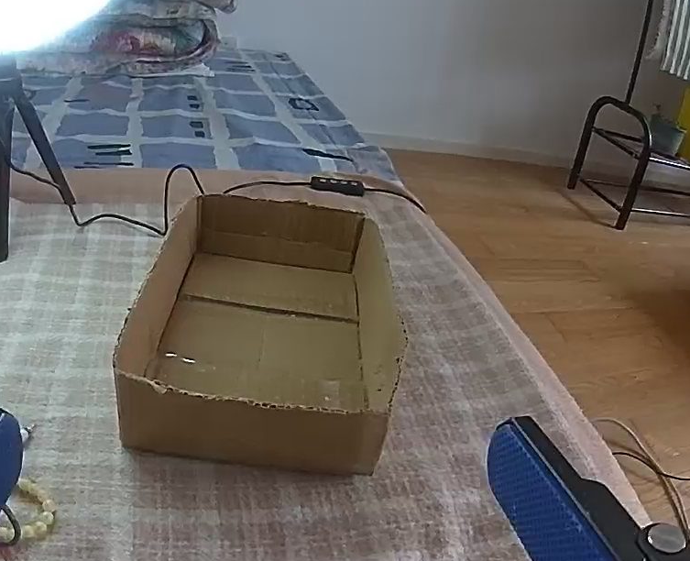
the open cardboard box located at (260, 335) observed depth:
44 centimeters
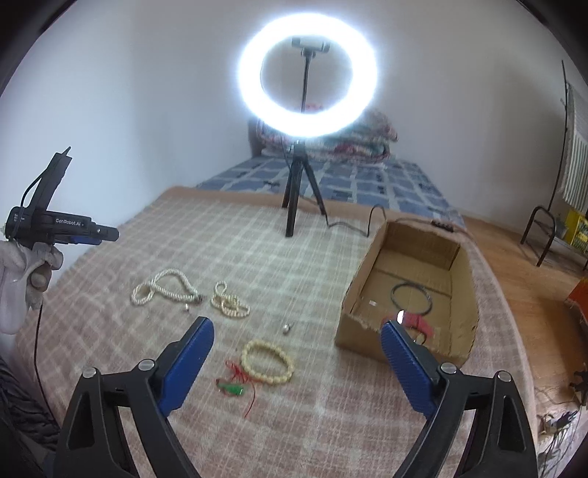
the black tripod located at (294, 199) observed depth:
47 centimeters
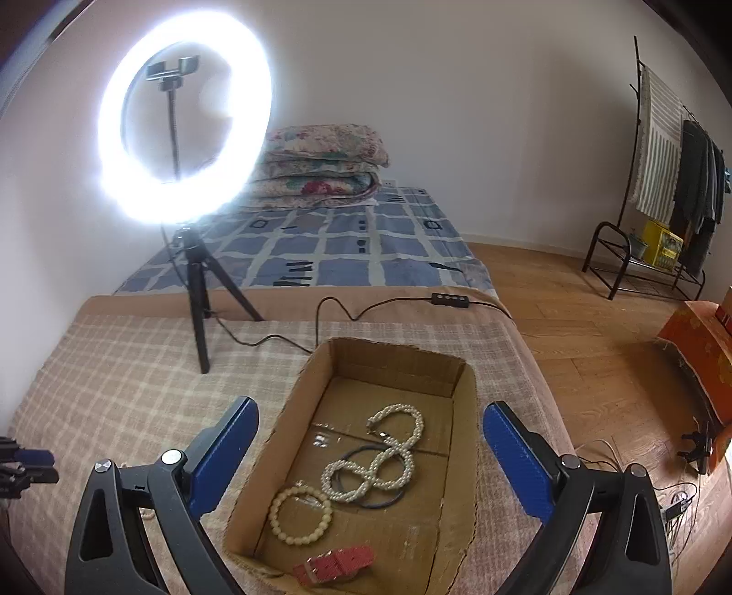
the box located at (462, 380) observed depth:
30 centimeters
